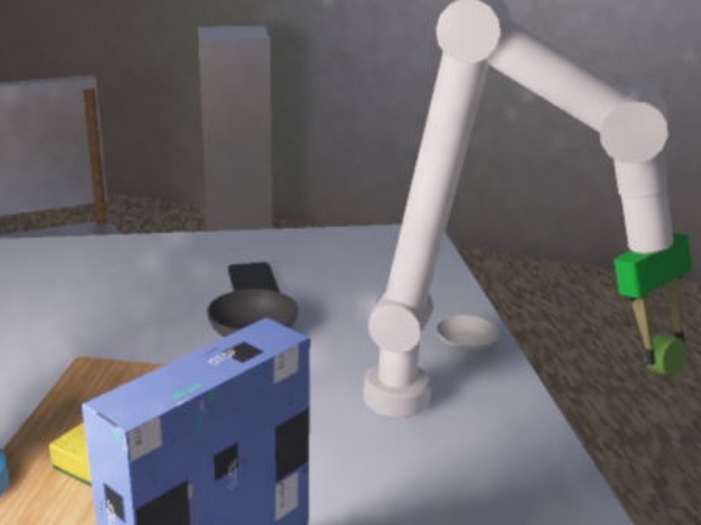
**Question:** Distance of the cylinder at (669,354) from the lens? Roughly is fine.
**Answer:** 981 millimeters

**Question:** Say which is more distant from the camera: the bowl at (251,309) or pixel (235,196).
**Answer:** Pixel (235,196)

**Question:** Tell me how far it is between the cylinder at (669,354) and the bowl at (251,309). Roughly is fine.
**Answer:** 593 millimeters

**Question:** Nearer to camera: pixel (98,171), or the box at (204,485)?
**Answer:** The box at (204,485)

